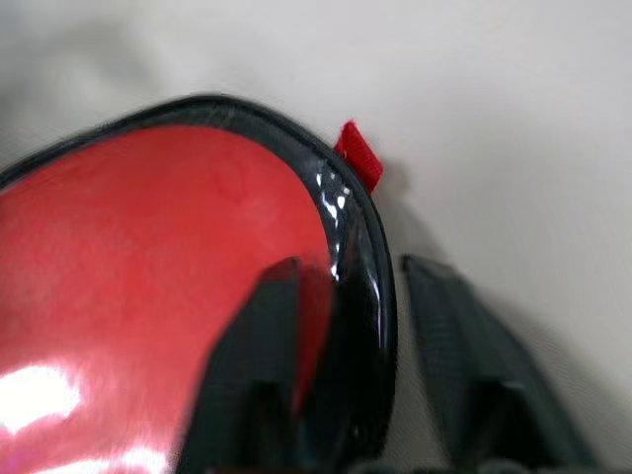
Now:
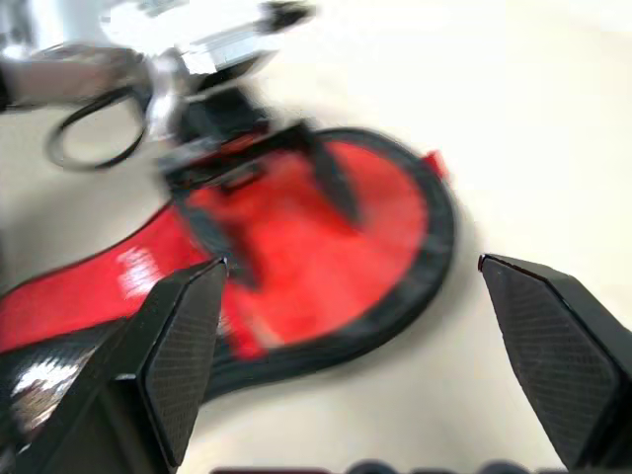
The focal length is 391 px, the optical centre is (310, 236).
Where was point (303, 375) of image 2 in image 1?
out of view
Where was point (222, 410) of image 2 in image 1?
out of view
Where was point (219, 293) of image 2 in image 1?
on the gripper
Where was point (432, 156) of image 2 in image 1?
[360, 130]
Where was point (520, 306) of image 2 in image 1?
on the gripper
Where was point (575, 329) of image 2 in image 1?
on the gripper
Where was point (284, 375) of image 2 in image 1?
out of view
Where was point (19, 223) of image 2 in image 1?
out of view
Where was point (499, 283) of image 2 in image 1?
on the gripper
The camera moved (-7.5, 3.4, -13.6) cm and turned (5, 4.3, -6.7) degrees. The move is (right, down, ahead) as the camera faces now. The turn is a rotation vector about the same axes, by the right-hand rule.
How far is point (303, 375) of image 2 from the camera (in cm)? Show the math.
Match in image 1: out of view, so can't triangulate
Depth by eye ≈ 19.9 cm
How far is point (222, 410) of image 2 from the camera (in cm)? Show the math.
Match in image 1: out of view, so can't triangulate
Depth by eye ≈ 20.7 cm
